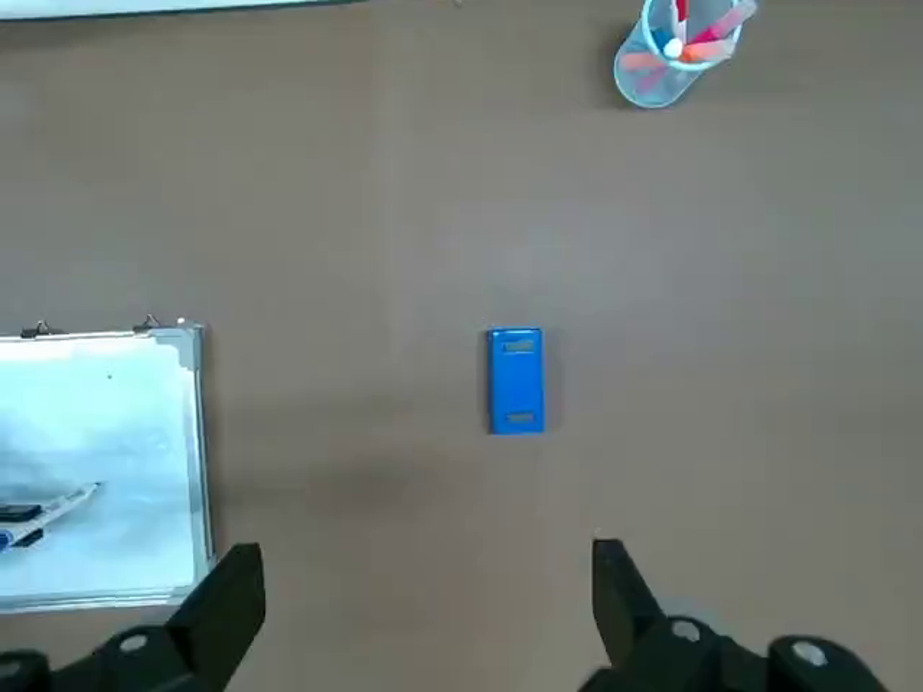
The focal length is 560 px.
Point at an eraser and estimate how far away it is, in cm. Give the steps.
Pixel: (515, 379)
Opposite edges: (515, 327), (515, 434)
Span in pixels = 434 - 327 = 107 px
Actual span ~ 10.9 cm
Depth = focal length * actual span / span in pixels = 560 * 10.9 / 107 = 57.0 cm
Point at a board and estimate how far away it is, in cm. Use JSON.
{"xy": [116, 433], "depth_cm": 59.0}
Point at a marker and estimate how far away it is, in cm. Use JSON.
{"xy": [46, 509], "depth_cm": 56.9}
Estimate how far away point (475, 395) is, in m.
0.601
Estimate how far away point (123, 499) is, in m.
0.594
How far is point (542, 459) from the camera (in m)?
0.604
